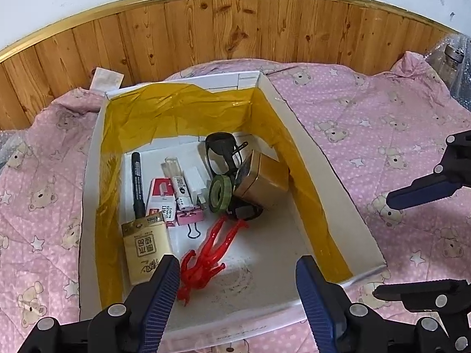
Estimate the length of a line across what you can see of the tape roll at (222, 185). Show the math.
Real size ≈ 4.6 cm
Edges: (220, 175), (220, 212)
Apparent size = 212 − 175 = 37 px
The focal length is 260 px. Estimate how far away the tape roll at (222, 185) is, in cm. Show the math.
Depth = focal length × real size ÷ apparent size = 260 × 4.6 ÷ 37 = 32.3 cm
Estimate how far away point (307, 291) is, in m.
0.10
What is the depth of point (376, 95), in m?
0.53
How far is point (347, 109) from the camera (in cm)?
48.4
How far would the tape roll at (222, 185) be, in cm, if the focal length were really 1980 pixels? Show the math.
Depth = focal length × real size ÷ apparent size = 1980 × 4.6 ÷ 37 = 246.2 cm
